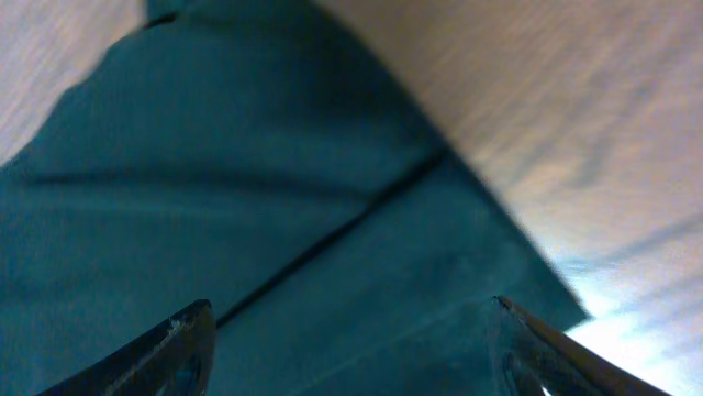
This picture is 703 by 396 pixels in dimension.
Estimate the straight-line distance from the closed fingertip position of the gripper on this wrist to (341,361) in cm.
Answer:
12.6

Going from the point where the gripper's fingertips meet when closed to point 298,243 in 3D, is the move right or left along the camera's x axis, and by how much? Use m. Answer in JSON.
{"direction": "left", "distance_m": 0.028}

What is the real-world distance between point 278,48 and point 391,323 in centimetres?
16.0

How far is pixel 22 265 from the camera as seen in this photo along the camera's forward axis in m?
0.256

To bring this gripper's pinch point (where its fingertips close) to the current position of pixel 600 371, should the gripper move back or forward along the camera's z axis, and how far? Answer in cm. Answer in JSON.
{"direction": "back", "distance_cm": 3.7}

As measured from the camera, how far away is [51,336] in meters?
0.259

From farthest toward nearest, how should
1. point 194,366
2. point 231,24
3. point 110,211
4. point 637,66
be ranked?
1. point 110,211
2. point 231,24
3. point 637,66
4. point 194,366

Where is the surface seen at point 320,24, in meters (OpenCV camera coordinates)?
(-0.014, -0.088, 0.181)

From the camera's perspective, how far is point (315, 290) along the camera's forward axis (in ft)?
0.665

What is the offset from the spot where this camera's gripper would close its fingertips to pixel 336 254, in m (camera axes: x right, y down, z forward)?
(-0.006, -0.003, 0.102)

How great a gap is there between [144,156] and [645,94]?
0.262m

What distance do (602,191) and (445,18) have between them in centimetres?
10.8

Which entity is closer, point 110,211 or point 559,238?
point 559,238

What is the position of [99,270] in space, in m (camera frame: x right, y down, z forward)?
(-0.169, 0.050, 0.239)

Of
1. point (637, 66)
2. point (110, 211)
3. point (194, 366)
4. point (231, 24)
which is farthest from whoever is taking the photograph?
point (110, 211)

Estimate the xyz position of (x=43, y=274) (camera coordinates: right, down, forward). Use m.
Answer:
(-0.218, 0.056, 0.252)

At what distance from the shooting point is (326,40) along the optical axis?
0.182m

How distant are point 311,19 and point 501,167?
0.121 meters

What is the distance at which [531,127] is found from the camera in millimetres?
165

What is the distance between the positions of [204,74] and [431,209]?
0.478 feet

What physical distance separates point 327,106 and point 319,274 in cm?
9.2

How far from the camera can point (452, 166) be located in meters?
0.176

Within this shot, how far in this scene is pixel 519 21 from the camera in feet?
0.525

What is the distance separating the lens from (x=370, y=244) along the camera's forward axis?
191 millimetres

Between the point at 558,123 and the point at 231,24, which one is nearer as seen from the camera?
the point at 558,123

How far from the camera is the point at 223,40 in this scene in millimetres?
195

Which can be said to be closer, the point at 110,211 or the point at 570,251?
the point at 570,251
